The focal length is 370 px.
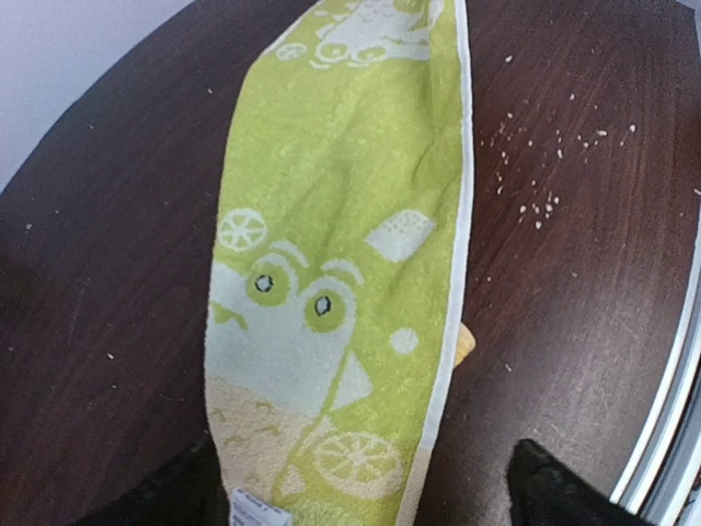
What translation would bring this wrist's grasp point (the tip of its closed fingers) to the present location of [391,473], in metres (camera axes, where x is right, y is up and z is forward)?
(0.013, -0.036, 0.054)

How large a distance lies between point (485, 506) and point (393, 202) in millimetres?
165

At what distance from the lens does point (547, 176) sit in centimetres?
20.5

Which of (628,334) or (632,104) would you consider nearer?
(628,334)

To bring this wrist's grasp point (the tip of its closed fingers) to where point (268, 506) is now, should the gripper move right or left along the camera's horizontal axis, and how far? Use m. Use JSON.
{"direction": "left", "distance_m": 0.044}

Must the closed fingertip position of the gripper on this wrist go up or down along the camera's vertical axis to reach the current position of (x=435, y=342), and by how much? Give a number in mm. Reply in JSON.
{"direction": "up", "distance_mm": 22}

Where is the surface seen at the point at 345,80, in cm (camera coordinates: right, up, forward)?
(-1.2, 15.3, 26.6)

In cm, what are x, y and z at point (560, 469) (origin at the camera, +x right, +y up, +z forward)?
(4.8, -4.7, 7.1)

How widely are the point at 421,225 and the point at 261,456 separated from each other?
141 millimetres

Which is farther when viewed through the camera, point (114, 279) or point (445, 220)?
point (114, 279)

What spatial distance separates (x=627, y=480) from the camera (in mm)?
130

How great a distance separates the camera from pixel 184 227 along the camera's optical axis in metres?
0.237

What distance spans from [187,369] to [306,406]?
0.082 m

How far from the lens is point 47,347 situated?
0.721 ft

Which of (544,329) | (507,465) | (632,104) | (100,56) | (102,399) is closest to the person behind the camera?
(507,465)

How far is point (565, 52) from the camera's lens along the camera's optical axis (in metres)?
0.254

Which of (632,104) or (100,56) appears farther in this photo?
(100,56)

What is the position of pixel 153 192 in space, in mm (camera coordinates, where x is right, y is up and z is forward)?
(-165, 65, 259)

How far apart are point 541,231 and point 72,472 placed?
34.2 cm

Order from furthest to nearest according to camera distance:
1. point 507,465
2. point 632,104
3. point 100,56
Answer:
point 100,56 > point 632,104 > point 507,465

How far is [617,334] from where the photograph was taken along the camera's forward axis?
0.161 m

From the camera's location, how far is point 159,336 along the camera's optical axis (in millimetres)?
205

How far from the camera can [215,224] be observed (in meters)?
0.232

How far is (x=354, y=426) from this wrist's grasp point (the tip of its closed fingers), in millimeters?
66

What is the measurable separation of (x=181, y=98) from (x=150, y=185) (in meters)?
0.114

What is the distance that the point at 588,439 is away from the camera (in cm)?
14.4

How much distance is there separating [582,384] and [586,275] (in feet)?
0.195
